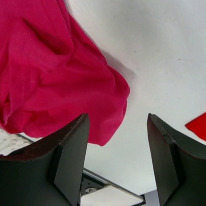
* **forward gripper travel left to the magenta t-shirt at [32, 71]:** 0.073 m
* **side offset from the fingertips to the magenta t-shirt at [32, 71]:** Left: 0.096 m
